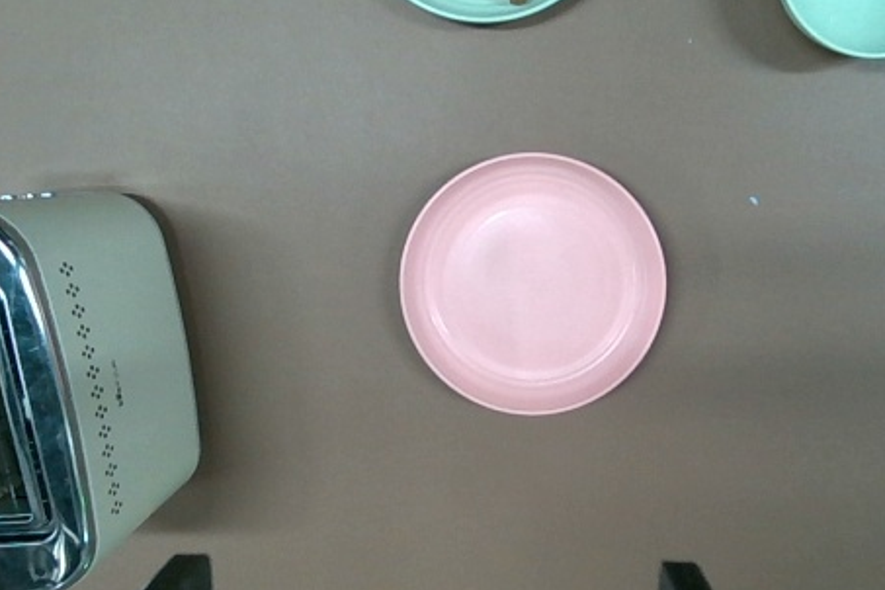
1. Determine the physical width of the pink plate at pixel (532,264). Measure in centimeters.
20 cm
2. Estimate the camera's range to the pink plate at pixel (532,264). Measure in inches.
23 in
